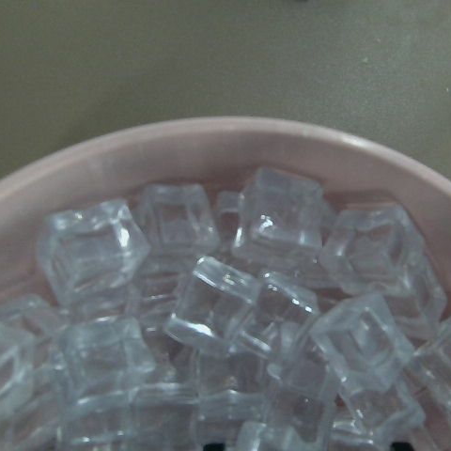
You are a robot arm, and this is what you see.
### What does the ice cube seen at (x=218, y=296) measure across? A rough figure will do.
22 millimetres

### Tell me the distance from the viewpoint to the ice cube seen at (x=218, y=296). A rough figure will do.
138 millimetres

